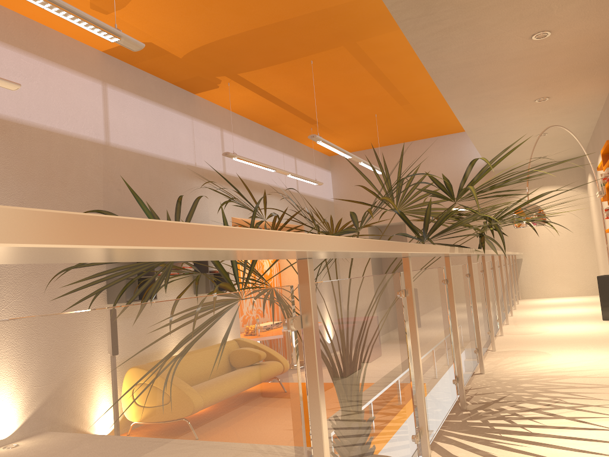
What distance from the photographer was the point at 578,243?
996 cm

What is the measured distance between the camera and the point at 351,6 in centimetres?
535

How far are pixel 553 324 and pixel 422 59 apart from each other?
370 cm

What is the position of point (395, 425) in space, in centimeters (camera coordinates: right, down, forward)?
(32, 68, 183)

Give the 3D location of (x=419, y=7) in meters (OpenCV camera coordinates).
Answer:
(0.80, -1.53, 3.64)

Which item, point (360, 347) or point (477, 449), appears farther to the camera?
point (477, 449)

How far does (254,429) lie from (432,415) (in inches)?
62.4

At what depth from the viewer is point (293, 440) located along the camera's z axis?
44.5 inches

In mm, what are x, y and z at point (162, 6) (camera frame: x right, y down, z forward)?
(-1361, -2123, 5041)

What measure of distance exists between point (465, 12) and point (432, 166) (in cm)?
755

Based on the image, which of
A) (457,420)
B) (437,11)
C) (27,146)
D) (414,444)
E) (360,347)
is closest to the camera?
(360,347)

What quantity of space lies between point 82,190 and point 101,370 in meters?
5.17

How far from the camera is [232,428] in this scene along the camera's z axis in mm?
927

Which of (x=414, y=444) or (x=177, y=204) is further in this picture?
(x=177, y=204)

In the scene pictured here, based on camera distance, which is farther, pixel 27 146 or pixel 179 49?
pixel 179 49

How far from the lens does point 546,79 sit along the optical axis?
537cm

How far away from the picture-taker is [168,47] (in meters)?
5.93

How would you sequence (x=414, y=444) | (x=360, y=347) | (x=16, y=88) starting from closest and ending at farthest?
1. (x=360, y=347)
2. (x=414, y=444)
3. (x=16, y=88)

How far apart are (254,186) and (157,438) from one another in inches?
317

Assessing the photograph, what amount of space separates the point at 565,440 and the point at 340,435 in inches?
59.9

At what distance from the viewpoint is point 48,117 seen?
5.12 metres

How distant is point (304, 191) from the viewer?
1061 centimetres

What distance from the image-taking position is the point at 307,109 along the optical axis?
8.55 m
